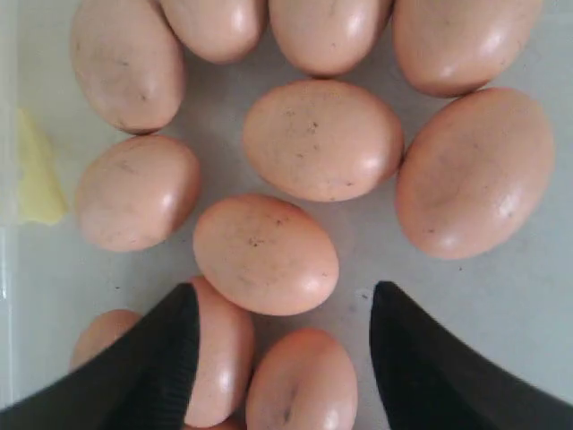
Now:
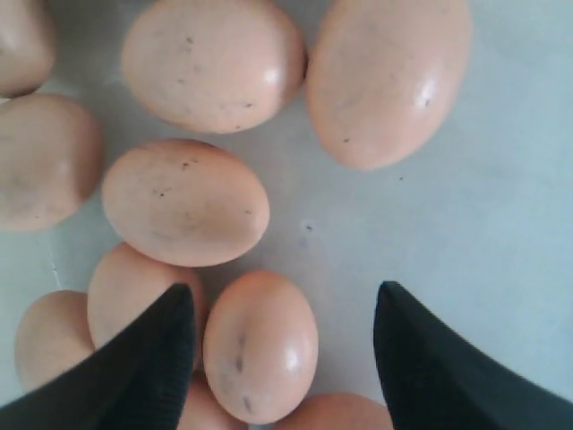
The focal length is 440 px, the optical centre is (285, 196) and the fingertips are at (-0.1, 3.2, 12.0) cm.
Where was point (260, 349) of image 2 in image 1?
[308, 405]
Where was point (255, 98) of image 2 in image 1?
[356, 180]
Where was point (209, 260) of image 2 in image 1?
[278, 310]
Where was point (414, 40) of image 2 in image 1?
[508, 162]
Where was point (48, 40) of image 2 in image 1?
[179, 95]
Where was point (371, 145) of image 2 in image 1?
[451, 239]
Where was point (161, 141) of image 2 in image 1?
[259, 198]
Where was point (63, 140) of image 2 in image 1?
[174, 179]
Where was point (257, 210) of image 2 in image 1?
[331, 274]
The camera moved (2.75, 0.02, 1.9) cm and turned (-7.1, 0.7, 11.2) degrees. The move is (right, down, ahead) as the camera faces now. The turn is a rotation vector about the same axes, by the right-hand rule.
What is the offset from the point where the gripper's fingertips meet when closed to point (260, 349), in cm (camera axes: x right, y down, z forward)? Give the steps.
Same point in image 1: (308, 405)
Lens distortion: small
Without the rotation = (308, 405) rotated by (7.1, -0.7, -11.2) degrees = (335, 334)
Shift in x = 335 − 260 = 75 px
Pixels from centre = 335 − 285 = 50 px
Depth = (focal length × move right − pixels from centre × move ahead) / shift = (440 × 2.75 − 50 × 1.9) / 75 = (1210 − 95) / 75 = 1115 / 75 = 14.9 cm
Right of the camera = (x − centre x) × depth / focal length = (260 − 285) × 14.9 / 440 = -0.8 cm
Down from the camera = (y − centre y) × depth / focal length = (349 − 196) × 14.9 / 440 = 5.2 cm
Offset = (right, down, depth) − fingertips = (-0.8, 5.2, 14.9) − (-0.1, 3.2, 12.0) = (-0.7, 2.0, 2.9) cm
Between the fingers? no
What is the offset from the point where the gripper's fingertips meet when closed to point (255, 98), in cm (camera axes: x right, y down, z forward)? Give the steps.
Same point in image 1: (356, 180)
Lens distortion: small
Without the rotation = (356, 180) rotated by (7.1, -0.7, -11.2) degrees = (342, 112)
Shift in x = 342 − 255 = 87 px
Pixels from centre = 342 − 285 = 57 px
Depth = (focal length × move right − pixels from centre × move ahead) / shift = (440 × 2.75 − 57 × 1.9) / 87 = (1210 − 108.3) / 87 = 1101.7 / 87 = 12.7 cm
Right of the camera = (x − centre x) × depth / focal length = (255 − 285) × 12.7 / 440 = -0.9 cm
Down from the camera = (y − centre y) × depth / focal length = (98 − 196) × 12.7 / 440 = -2.8 cm
Offset = (right, down, depth) − fingertips = (-0.9, -2.8, 12.7) − (-0.1, 3.2, 12.0) = (-0.8, -6.0, 0.7) cm
Between the fingers? no
